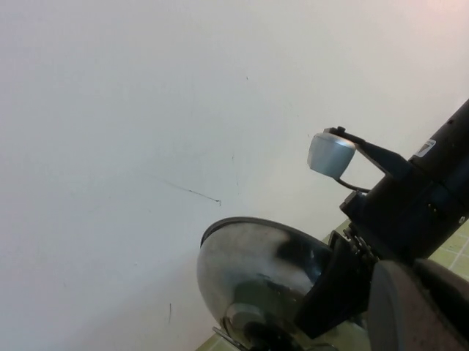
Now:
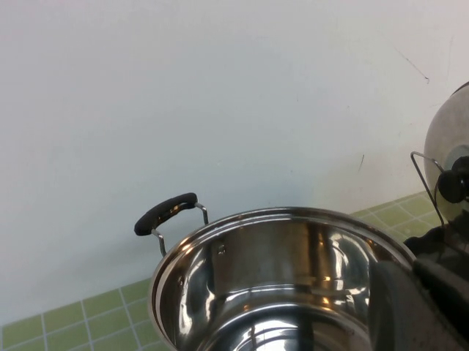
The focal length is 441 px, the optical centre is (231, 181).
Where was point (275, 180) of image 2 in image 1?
out of view
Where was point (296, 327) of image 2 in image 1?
out of view
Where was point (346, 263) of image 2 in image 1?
out of view
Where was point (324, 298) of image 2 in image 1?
out of view
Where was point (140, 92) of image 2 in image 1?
out of view
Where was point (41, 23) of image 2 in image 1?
out of view
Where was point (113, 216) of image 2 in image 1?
out of view
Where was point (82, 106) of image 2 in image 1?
out of view
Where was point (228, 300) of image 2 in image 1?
out of view
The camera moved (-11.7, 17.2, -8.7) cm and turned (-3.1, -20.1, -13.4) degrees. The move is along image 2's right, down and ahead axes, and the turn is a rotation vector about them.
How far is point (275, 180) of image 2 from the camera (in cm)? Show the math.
Match in image 1: out of view, so can't triangulate
Depth: about 64.7 cm
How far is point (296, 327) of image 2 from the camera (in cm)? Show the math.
Match in image 1: out of view, so can't triangulate
Depth: about 49.1 cm
